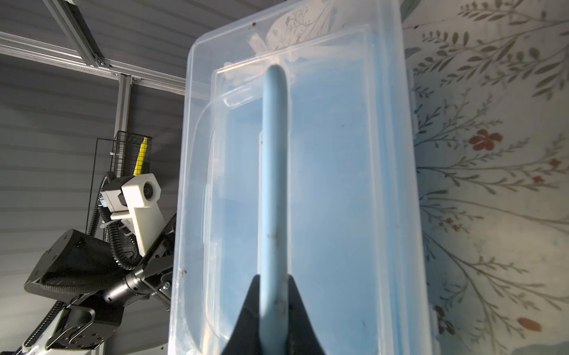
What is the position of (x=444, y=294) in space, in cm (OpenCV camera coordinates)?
(12.5, 8.3, 14.6)

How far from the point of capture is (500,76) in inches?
5.04

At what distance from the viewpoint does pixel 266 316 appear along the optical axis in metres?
0.06

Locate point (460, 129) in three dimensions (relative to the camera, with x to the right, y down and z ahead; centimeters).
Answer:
(13.5, -3.0, 14.4)

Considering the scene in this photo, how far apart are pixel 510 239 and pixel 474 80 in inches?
3.93

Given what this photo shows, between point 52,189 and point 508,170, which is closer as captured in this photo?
point 508,170

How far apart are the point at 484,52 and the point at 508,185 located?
85mm

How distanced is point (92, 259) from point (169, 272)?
121 mm

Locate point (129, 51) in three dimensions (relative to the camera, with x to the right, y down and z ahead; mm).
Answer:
(-453, -360, 625)

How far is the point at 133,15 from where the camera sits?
496 millimetres

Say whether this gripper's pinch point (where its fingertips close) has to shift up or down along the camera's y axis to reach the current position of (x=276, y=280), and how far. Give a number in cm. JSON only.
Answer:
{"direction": "up", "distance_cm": 2.0}

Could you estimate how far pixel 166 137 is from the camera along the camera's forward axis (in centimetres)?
77.3

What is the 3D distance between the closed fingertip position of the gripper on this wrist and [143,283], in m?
0.21

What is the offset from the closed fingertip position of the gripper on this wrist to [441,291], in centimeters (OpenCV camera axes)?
(12.5, 3.2, 5.3)

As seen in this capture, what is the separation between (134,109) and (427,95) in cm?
86.6

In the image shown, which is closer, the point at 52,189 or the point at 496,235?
the point at 496,235

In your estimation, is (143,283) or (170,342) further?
(143,283)

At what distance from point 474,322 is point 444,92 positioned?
0.15 metres

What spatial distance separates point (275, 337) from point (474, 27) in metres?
0.22

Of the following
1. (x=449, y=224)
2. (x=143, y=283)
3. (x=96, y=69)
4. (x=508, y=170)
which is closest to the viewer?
(x=508, y=170)

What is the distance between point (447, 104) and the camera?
0.498ft

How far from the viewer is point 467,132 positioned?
0.14 meters

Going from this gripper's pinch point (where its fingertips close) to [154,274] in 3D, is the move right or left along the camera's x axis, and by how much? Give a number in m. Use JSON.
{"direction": "left", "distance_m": 0.119}

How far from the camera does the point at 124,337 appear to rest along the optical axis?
0.67 m

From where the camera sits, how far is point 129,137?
2.243 ft

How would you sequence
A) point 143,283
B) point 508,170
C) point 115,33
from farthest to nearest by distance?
point 115,33 → point 143,283 → point 508,170

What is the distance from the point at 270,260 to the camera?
59mm
